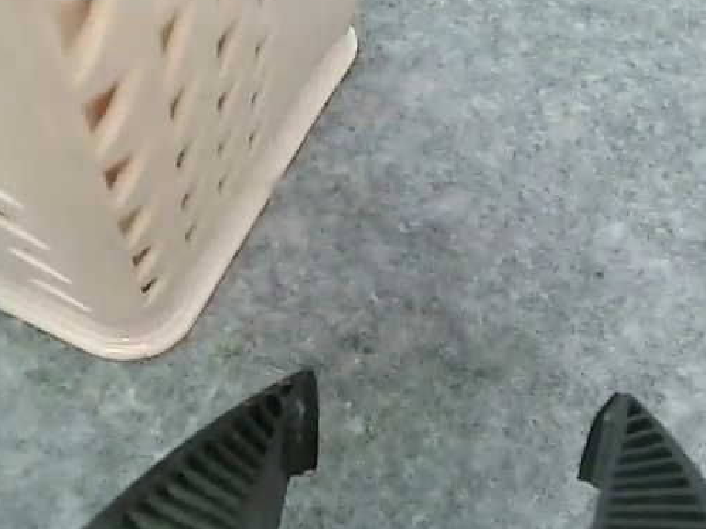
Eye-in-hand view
The camera depth at the spot at (2, 464) is 14 cm.
Judging by eye, the spot at (610, 324) is 18 cm from the camera.
The distance between the camera and the spot at (511, 143) comes out to 20 cm.
Along the camera's viewing axis, the spot at (263, 173) is 17 cm out.
The spot at (282, 300) sits 17 cm from the camera.
The distance from the camera to the spot at (115, 384) is 15 cm.
The distance between the lens and the spot at (67, 245) is 11 cm.
Measured point to point, the spot at (610, 324) and the spot at (263, 173) are 10 cm apart.
